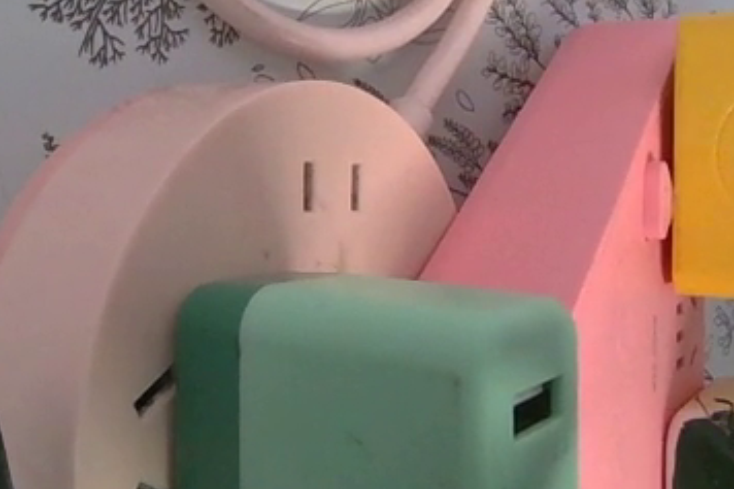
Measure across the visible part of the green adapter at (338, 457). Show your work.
Real size ~ 4.7 cm
Edges: (174, 457), (576, 457)
Size in pixels = 576 - 174 = 402 px
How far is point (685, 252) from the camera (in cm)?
18.2
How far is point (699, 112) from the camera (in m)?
0.180
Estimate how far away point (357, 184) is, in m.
0.146
